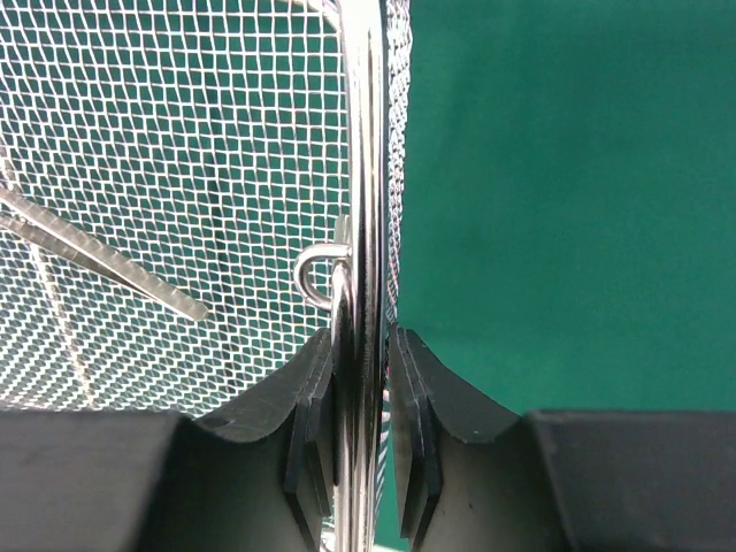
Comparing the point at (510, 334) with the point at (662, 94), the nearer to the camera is the point at (662, 94).
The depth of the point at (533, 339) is 28.7 cm.
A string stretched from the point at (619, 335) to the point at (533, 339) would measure 5.0 cm.
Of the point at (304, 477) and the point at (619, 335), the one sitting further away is the point at (619, 335).
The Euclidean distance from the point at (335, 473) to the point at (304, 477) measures 6.0 cm.
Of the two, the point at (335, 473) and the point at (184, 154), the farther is the point at (184, 154).
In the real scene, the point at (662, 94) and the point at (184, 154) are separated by 22.4 cm, point to point.
